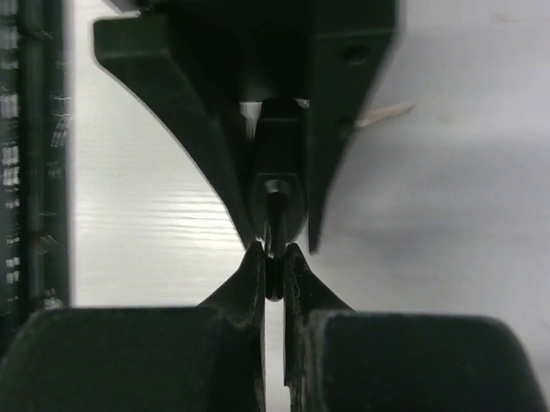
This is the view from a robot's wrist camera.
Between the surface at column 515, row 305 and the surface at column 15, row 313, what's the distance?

about 12.4 in

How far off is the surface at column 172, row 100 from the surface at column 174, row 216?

about 4.7 in

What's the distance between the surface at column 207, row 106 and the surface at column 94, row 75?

about 6.4 in

